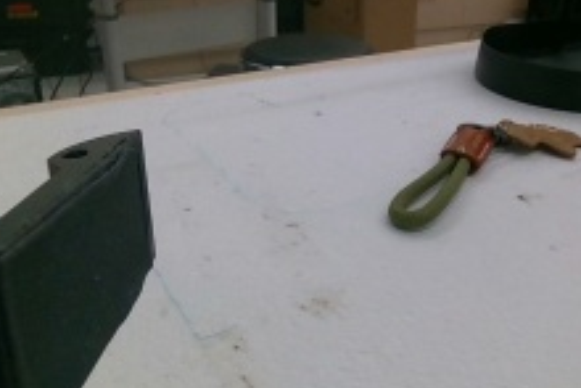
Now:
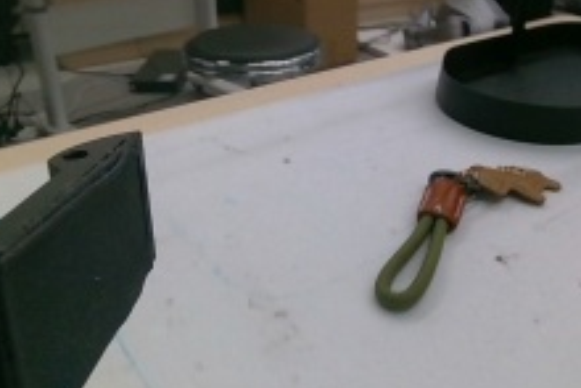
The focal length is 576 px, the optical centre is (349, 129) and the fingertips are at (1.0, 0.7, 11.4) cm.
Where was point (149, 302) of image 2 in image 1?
[168, 207]
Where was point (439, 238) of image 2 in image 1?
[460, 174]
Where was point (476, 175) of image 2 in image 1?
[505, 128]
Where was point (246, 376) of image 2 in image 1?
[251, 268]
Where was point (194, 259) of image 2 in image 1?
[216, 180]
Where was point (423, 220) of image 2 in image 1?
[445, 158]
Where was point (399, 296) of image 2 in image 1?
[411, 215]
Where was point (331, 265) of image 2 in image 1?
[349, 192]
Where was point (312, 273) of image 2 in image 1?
[329, 196]
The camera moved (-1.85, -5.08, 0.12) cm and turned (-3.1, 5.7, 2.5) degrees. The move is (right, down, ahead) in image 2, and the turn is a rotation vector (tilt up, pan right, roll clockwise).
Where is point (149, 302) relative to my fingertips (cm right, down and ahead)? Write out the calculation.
Match in image 1: (168, 207)
Lens distortion: small
With the camera's turn undone = (168, 207) rotated by (3.1, -5.7, -2.5) degrees = (107, 187)
Parallax in y = 187 - 302 = -115 px
Pixels from centre = 187 - 129 = 58 px
Depth = (focal length · move down - pixels from centre · move ahead) / parallax = (576 · (-5.08) - 58 · 0.12) / (-115) = (-2926.08 - 6.96) / (-115) = -2933.04 / (-115) = 25.5 cm
Right of the camera = (x - centre x) · depth / focal length = (149 - 349) · 25.5 / 576 = -8.9 cm
Down from the camera = (y - centre y) · depth / focal length = (302 - 129) · 25.5 / 576 = 7.7 cm
Offset = (right, down, depth) - fingertips = (-8.9, 7.7, 25.5) - (1.0, 0.7, 11.4) = (-9.9, 7.0, 14.1) cm
Between the fingers? no
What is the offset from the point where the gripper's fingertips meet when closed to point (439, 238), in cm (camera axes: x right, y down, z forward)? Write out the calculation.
Match in image 1: (460, 174)
Lens distortion: small
With the camera's turn undone = (460, 174) rotated by (3.1, -5.7, -2.5) degrees = (402, 139)
Parallax in y = 139 - 238 = -99 px
Pixels from centre = 139 - 129 = 10 px
Depth = (focal length · move down - pixels from centre · move ahead) / parallax = (576 · (-5.08) - 10 · 0.12) / (-99) = (-2926.08 - 1.2) / (-99) = -2927.28 / (-99) = 29.6 cm
Right of the camera = (x - centre x) · depth / focal length = (439 - 349) · 29.6 / 576 = 4.6 cm
Down from the camera = (y - centre y) · depth / focal length = (238 - 129) · 29.6 / 576 = 5.6 cm
Offset = (right, down, depth) - fingertips = (4.6, 5.6, 29.6) - (1.0, 0.7, 11.4) = (3.6, 4.9, 18.2) cm
Between the fingers? no
